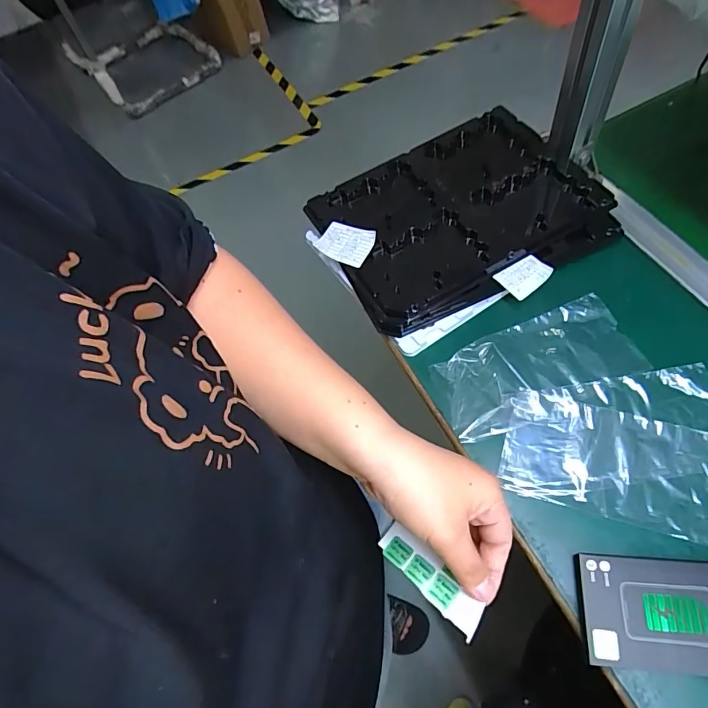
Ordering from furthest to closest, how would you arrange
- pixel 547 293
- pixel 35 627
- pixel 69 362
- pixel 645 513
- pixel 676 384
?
pixel 547 293, pixel 676 384, pixel 645 513, pixel 69 362, pixel 35 627

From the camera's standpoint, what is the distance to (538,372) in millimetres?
427

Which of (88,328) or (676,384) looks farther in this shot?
(676,384)

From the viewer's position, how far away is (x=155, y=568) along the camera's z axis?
15.4 centimetres

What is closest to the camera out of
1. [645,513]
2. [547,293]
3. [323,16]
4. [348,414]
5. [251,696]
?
[251,696]

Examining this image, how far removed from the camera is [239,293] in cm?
29.8

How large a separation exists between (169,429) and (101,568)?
0.172ft

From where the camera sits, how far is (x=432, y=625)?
93.5 centimetres

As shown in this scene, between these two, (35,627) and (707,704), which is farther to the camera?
(707,704)

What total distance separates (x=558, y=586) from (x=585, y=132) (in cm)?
49.9

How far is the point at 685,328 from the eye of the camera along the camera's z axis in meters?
0.419

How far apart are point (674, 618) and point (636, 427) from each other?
0.510ft

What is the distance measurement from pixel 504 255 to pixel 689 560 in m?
0.325

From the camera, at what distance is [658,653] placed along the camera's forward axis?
290 mm

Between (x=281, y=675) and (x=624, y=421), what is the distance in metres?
0.348

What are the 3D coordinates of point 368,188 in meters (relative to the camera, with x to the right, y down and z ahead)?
(0.023, -0.207, 0.579)

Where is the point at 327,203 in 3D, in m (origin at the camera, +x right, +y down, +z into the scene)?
(-0.028, -0.181, 0.560)

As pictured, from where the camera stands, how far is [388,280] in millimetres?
475

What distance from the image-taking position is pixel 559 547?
345 millimetres

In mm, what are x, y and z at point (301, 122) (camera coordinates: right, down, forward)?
(-219, -1021, 2083)

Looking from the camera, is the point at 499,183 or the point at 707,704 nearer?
the point at 707,704

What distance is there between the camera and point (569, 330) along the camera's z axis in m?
0.445

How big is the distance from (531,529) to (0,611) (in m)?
0.349
